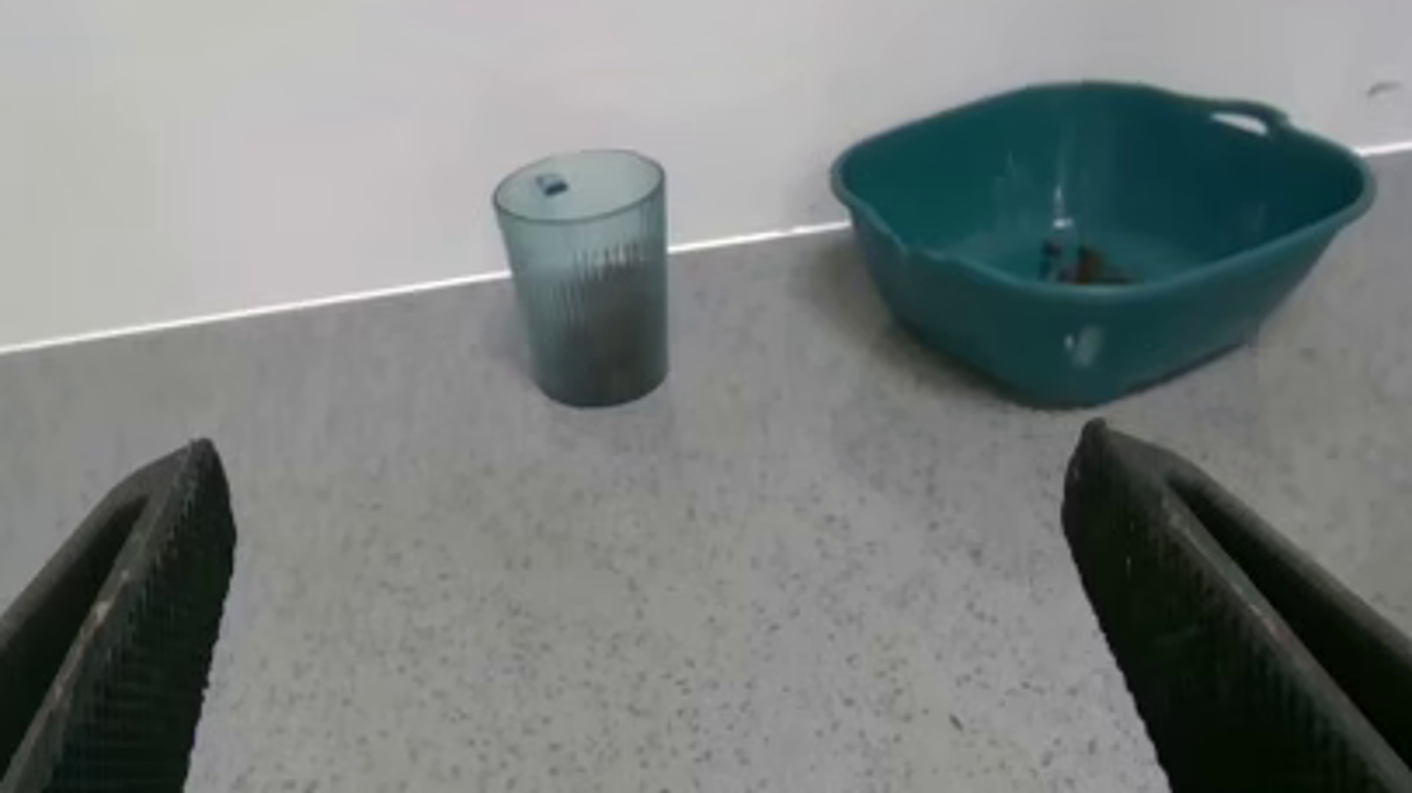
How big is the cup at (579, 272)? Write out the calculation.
Physical span ~ 13.0 cm
Opposite edges: (579, 154), (579, 405)
Apparent span = 405 - 154 = 251 px
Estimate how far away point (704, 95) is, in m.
0.660
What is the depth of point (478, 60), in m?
0.643
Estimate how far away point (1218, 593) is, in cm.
9.6
